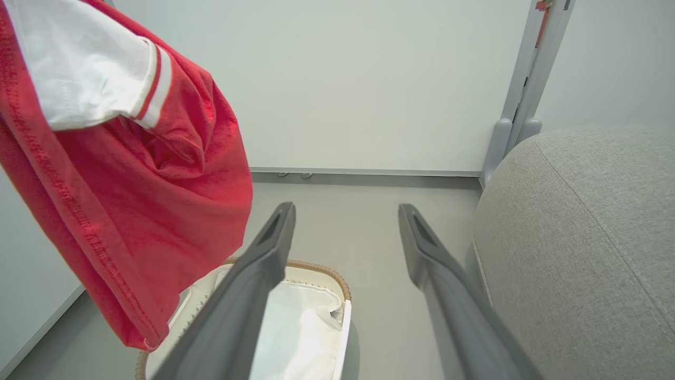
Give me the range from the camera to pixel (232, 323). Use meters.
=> Looks like 0.063 meters.
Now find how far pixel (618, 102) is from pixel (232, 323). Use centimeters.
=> About 89.6 centimeters, straight-line.
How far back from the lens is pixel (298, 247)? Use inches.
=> It's about 28.3 inches away.
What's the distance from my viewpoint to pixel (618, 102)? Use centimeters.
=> 56.8 centimeters, roughly.
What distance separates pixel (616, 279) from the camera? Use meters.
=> 0.213 meters, roughly.
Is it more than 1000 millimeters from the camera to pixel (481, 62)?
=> No
